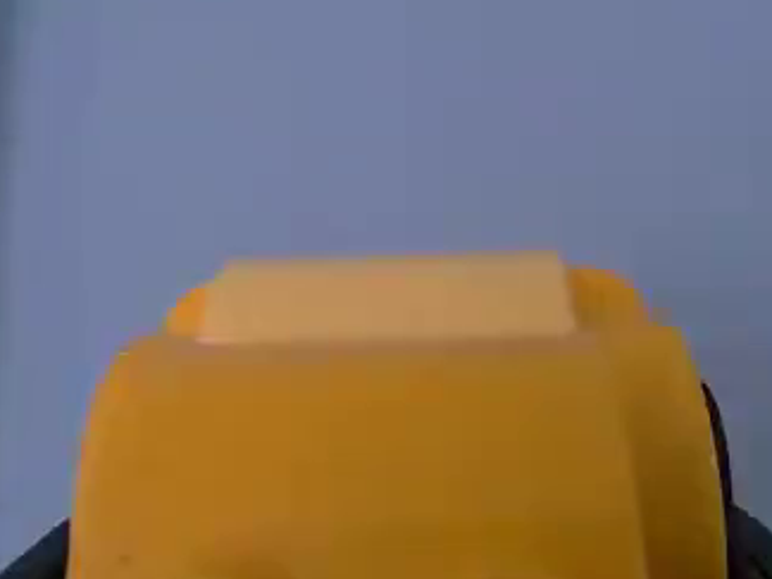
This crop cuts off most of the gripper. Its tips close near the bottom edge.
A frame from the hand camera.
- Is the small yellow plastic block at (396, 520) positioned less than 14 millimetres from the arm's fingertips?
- No
